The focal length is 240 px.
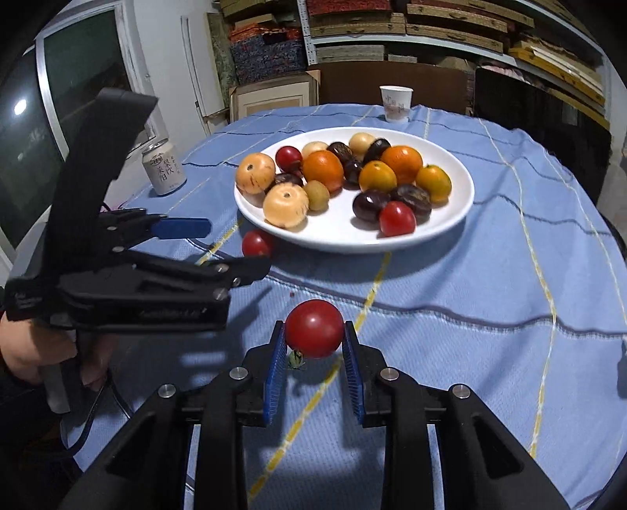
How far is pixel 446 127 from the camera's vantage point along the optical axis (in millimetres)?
421

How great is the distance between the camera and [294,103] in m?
1.185

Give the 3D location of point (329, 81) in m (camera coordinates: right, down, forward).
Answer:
(0.082, -1.059, 1.079)

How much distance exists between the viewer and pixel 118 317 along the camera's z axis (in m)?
0.071

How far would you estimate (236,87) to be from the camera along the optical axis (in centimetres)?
123.9

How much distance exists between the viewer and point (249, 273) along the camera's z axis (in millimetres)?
146

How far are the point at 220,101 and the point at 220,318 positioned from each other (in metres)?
1.784

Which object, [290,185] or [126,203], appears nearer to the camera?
[290,185]

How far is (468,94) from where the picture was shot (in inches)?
32.19

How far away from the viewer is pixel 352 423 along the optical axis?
4.42 inches

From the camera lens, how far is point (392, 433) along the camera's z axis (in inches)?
2.01

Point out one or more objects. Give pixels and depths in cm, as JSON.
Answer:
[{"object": "drink can", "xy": [163, 168], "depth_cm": 31.6}, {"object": "paper cup", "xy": [396, 104], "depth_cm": 40.9}, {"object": "white plate", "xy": [450, 219], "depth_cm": 16.1}]

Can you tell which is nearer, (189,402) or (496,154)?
(189,402)

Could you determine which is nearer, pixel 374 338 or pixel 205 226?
pixel 374 338

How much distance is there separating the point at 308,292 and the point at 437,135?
0.427 metres

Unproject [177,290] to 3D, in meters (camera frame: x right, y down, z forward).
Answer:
(-0.059, 0.010, 0.091)

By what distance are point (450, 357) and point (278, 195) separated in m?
0.181

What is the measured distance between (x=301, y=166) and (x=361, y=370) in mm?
218
